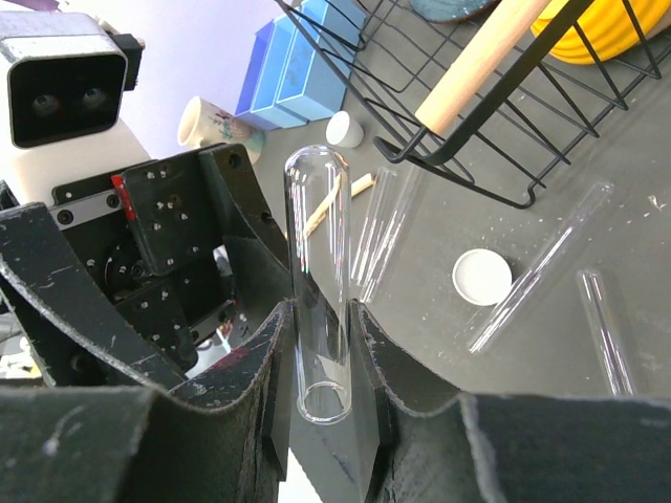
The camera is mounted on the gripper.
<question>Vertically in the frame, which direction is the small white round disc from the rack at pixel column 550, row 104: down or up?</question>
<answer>down</answer>
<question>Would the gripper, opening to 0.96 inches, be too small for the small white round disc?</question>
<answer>yep</answer>
